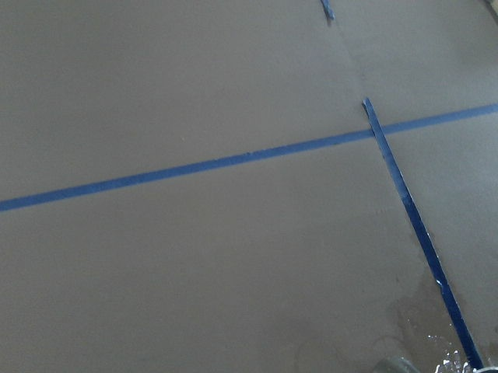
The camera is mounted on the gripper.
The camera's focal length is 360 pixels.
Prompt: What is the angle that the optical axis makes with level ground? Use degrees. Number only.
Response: 69

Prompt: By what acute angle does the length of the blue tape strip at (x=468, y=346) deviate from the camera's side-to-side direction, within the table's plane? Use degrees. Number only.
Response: 75

